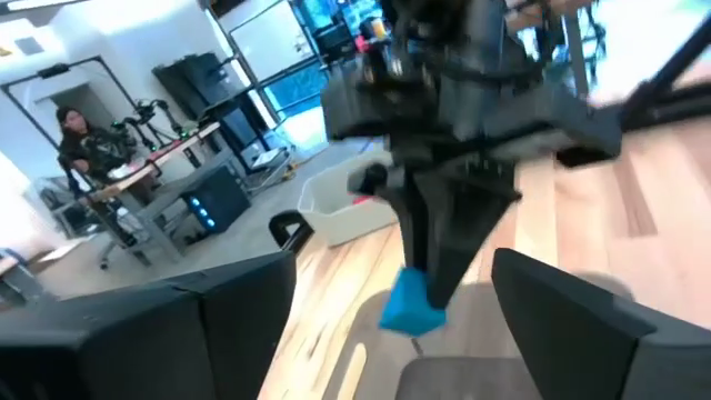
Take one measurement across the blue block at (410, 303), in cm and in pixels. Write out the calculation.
Actual span ≈ 3.2 cm
Edges: (390, 295), (445, 317)
Span in pixels = √((445 − 390)² + (317 − 295)²) = 59 px
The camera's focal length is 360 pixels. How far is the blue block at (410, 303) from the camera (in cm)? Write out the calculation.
Depth = focal length × actual span ÷ span in pixels = 360 × 3.2 ÷ 59 = 19.5 cm
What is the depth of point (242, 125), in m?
4.374
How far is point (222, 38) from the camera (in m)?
4.648
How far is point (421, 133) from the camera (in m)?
0.200
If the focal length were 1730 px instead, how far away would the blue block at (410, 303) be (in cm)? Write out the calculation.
Depth = focal length × actual span ÷ span in pixels = 1730 × 3.2 ÷ 59 = 93.8 cm
